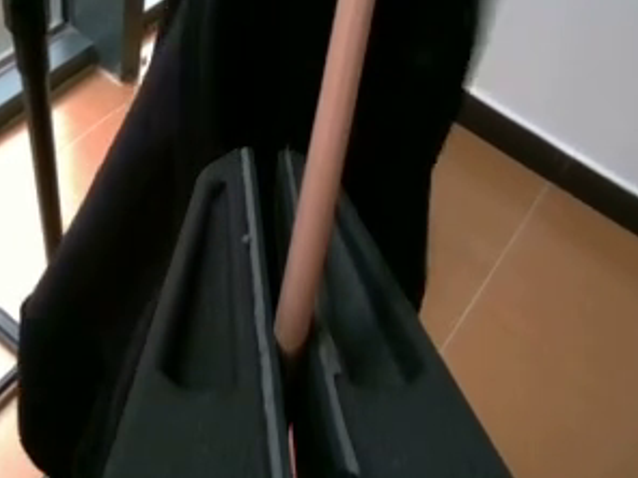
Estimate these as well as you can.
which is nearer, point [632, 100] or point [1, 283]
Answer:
Point [1, 283].
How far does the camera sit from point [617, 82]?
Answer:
1.44 m.
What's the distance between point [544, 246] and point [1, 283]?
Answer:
1.09 m.
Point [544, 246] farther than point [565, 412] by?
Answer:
0.20 m.
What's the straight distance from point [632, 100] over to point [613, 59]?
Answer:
0.09 m.
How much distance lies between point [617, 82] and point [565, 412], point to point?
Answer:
0.64 m.
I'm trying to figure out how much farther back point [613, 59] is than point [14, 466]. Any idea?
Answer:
0.38 m.
